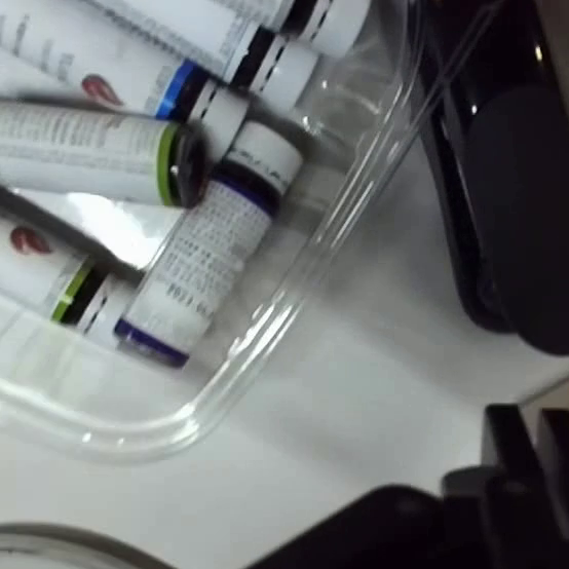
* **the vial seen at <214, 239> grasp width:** 23mm
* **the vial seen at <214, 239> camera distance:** 227mm
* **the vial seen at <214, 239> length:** 77mm
